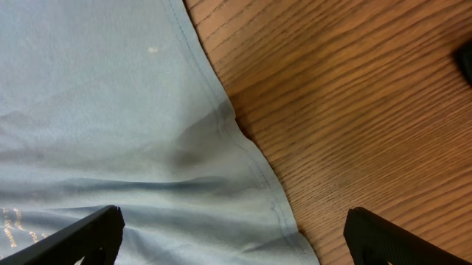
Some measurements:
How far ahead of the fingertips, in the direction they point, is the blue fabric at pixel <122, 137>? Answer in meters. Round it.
roughly 0.11 meters
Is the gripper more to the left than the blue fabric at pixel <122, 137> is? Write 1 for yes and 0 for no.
0
